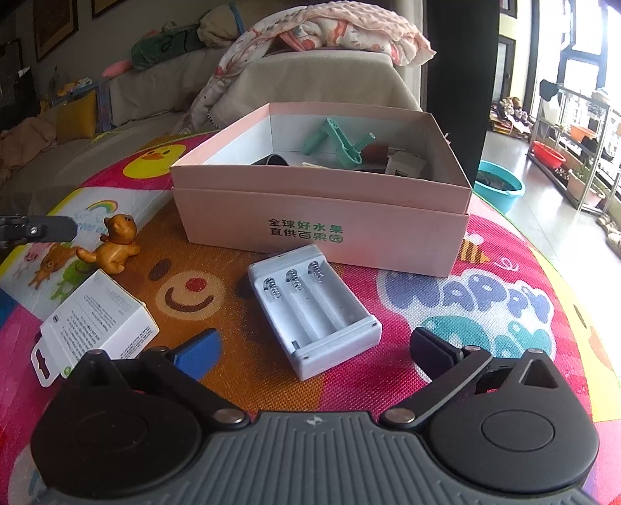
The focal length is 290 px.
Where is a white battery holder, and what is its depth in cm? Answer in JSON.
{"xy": [312, 306], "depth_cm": 16.0}
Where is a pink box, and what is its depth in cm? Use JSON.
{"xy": [321, 229], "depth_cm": 18.2}
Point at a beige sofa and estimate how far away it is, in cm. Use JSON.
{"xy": [310, 81], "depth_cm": 40.5}
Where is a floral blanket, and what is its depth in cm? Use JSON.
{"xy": [342, 27], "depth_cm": 37.9}
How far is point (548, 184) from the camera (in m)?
1.568
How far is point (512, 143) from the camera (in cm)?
219.2
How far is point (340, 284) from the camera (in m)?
0.168
